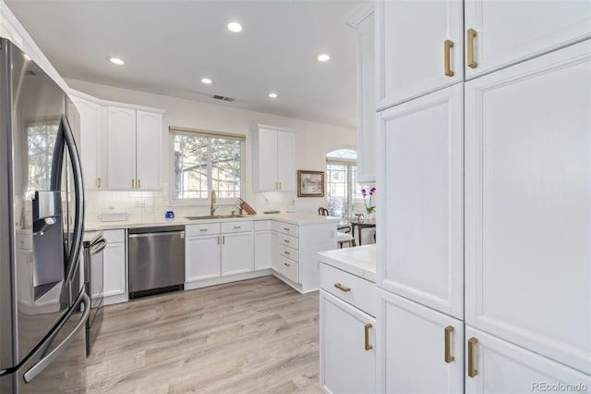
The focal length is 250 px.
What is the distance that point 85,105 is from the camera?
299cm

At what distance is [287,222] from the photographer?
141 inches

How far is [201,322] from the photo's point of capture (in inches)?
102

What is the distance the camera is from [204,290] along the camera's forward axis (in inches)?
136

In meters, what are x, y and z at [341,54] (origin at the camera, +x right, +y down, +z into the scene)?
(0.49, -1.53, 2.72)

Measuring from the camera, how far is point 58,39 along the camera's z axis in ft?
7.91

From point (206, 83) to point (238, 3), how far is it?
1628mm

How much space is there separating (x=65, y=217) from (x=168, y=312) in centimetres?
208

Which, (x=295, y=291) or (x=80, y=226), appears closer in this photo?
(x=80, y=226)

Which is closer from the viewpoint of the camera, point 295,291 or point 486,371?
point 486,371

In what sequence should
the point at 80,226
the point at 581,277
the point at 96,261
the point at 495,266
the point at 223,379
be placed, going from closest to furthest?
1. the point at 581,277
2. the point at 495,266
3. the point at 80,226
4. the point at 223,379
5. the point at 96,261

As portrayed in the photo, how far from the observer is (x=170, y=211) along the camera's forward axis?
3.78 metres

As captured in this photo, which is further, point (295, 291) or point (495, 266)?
point (295, 291)

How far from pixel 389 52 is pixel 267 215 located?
341 centimetres

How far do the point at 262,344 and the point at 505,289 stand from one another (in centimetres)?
197

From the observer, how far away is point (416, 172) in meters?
1.03

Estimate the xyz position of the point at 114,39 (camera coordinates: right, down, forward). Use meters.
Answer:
(-1.72, -1.50, 2.42)

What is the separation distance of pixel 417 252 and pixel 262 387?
1446mm

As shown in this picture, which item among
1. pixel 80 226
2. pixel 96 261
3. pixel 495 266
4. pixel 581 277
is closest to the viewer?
pixel 581 277

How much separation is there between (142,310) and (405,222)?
3.07 m

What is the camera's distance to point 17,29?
70.5 inches

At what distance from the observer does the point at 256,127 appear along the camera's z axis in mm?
4457

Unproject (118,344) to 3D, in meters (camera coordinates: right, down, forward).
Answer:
(-1.54, 1.28, 2.21)
